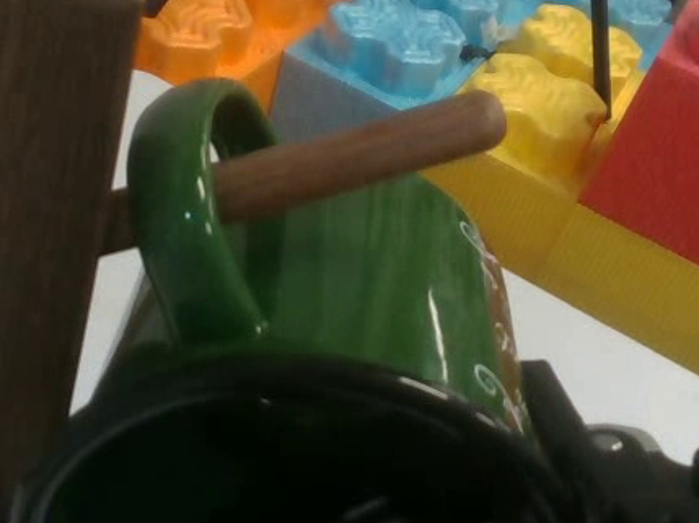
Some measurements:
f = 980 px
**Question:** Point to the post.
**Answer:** x=13, y=184

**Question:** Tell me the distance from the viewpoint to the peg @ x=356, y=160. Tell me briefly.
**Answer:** The peg @ x=356, y=160 appears at a camera distance of 0.135 m.

